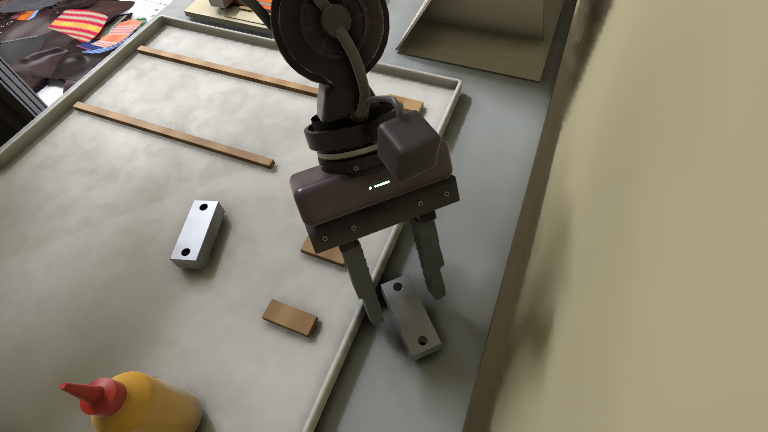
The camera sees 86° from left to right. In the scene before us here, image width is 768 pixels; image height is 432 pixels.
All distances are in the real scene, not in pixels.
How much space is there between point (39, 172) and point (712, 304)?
596 millimetres

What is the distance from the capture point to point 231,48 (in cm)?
57.3

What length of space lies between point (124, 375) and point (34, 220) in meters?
0.278

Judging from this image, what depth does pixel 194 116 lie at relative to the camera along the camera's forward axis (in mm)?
501

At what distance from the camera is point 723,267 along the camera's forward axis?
0.087 m

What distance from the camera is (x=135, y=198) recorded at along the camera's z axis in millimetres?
437

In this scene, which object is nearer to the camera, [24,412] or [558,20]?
[24,412]

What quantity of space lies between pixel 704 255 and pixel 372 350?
28.2 cm

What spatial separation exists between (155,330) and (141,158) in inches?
8.40

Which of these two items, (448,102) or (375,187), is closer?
(375,187)

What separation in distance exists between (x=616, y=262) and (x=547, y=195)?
27.9 centimetres

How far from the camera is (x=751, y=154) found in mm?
90

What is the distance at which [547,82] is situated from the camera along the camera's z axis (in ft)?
1.684

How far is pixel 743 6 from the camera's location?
0.115 metres

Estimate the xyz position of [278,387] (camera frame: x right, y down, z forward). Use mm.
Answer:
(-84, 136, 327)

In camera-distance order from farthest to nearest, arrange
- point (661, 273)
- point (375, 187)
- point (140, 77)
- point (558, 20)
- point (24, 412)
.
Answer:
point (558, 20), point (140, 77), point (24, 412), point (375, 187), point (661, 273)

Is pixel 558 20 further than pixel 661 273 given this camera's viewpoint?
Yes

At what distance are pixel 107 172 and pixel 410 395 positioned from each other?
40.3 cm

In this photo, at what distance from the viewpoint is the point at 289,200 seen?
16.78 inches

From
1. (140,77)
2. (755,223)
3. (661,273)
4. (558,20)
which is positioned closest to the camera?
(755,223)

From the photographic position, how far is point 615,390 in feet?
0.395

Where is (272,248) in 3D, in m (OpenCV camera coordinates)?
(-0.107, 0.031, 0.396)

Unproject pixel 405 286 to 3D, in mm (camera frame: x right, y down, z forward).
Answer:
(19, 61, 355)
